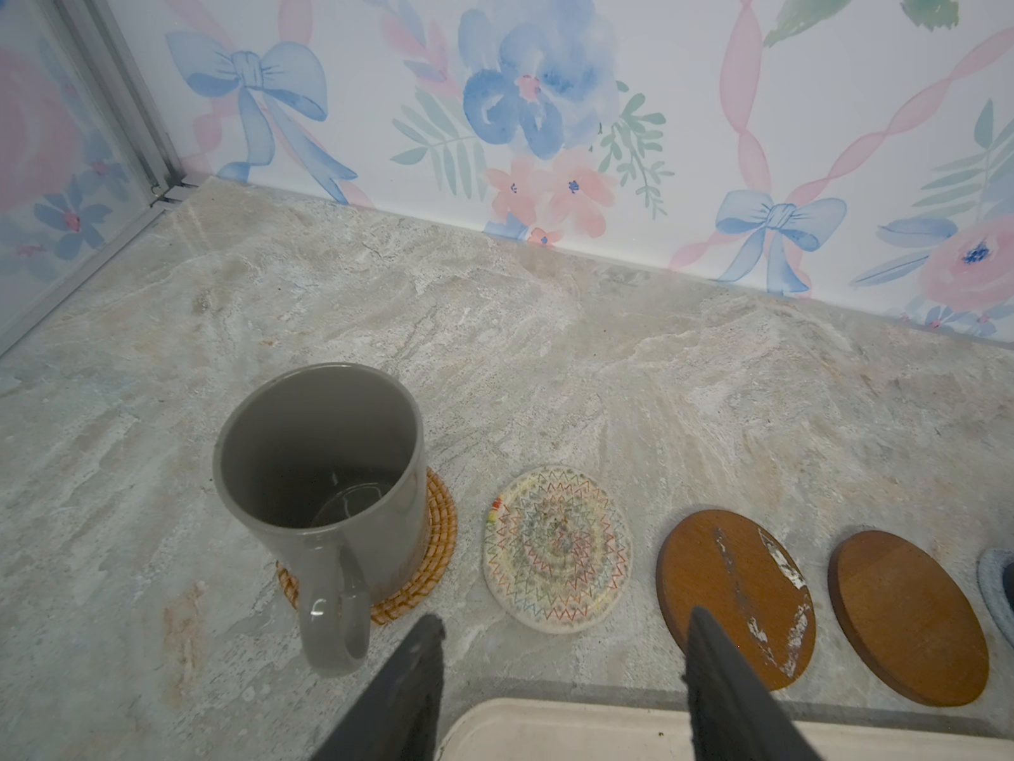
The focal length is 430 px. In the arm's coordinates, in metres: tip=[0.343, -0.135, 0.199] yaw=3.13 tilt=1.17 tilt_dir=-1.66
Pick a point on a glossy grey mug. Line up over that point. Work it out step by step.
Glossy grey mug: at (317, 474)
Spot straight below the gripper: (491, 720)
Offset right in the image ≈ -0.112 m
Offset up in the image ≈ 0.104 m
Image right, in the arm's axes = (cos(yaw), sin(yaw)) = (cos(3.13), sin(3.13)) = (-1.000, 0.012)
Image up, in the arm's axes = (-sin(yaw), cos(yaw)) = (-0.012, -1.000)
Move = offset right * image right + offset up * image up = -0.112 * (-1.000, 0.012) + 0.104 * (-0.012, -1.000) = (0.111, -0.105) m
Target = tip + move = (0.343, -0.135) + (0.111, -0.105) = (0.454, -0.240) m
Distance to move = sqrt(0.111^2 + (-0.105)^2) = 0.153 m
Lined up to begin with (within 0.02 m)? 0.153 >= 0.02, so no
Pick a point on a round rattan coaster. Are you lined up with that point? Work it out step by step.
Round rattan coaster: at (436, 547)
Spot straight below the gripper: (491, 720)
Offset right in the image ≈ -0.044 m
Offset up in the image ≈ 0.086 m
Image right, in the arm's axes = (cos(yaw), sin(yaw)) = (cos(3.13), sin(3.13)) = (-1.000, 0.012)
Image up, in the arm's axes = (-sin(yaw), cos(yaw)) = (-0.012, -1.000)
Move = offset right * image right + offset up * image up = -0.044 * (-1.000, 0.012) + 0.086 * (-0.012, -1.000) = (0.043, -0.087) m
Target = tip + move = (0.343, -0.135) + (0.043, -0.087) = (0.386, -0.222) m
Distance to move = sqrt(0.043^2 + (-0.087)^2) = 0.097 m
Lined up (within 0.02 m)? 0.097 >= 0.02, so no
